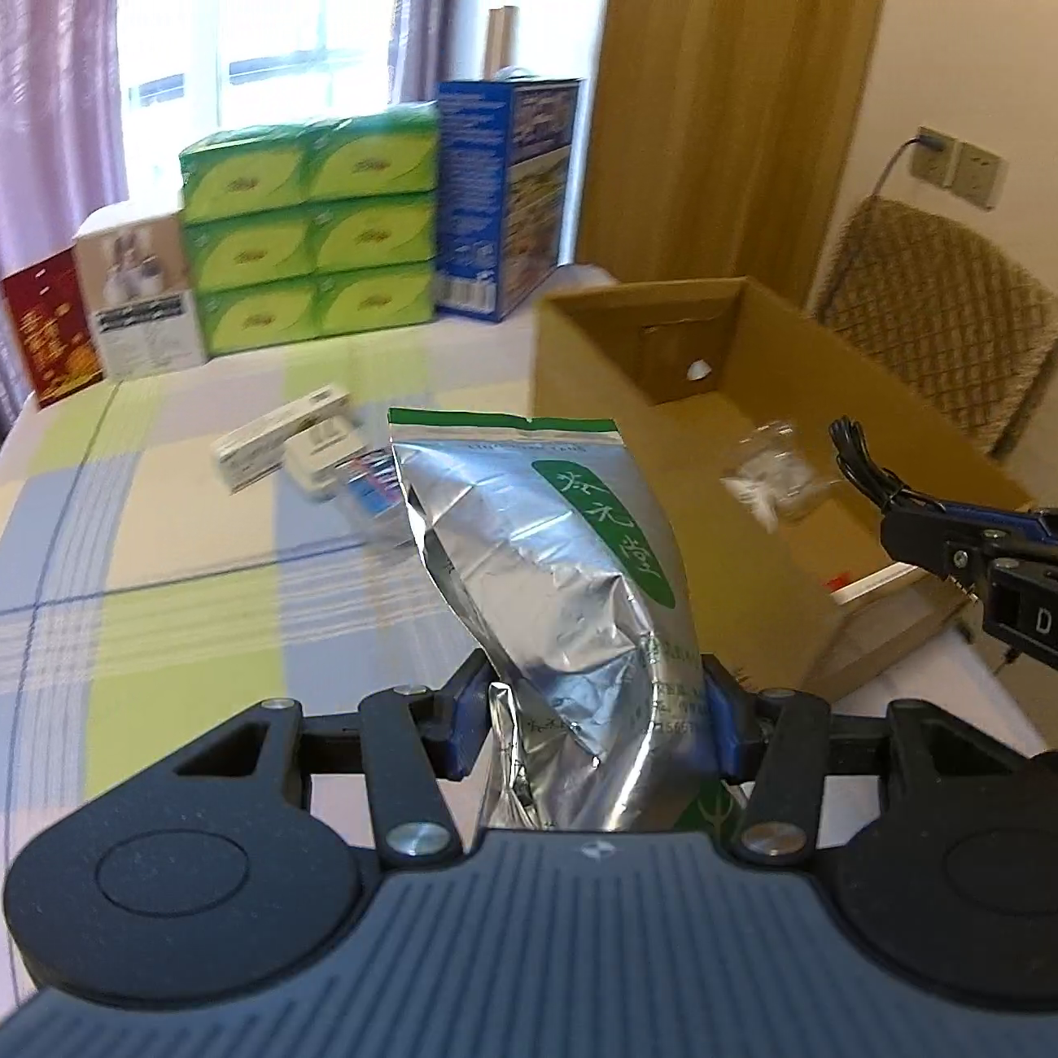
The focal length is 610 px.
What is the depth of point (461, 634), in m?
0.371
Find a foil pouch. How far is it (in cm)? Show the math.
Location: (543, 534)
Edge pixels: (471, 632), (684, 581)
Apparent size = √((684 - 471)² + (632 - 581)²) = 219 px
Actual size ≈ 5.0 cm
Distance from the camera = focal length · actual size / apparent size = 610 · 5.0 / 219 = 13.9 cm
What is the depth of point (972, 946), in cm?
3.8
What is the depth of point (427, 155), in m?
0.506
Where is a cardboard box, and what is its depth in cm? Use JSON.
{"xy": [507, 133], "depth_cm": 51.1}
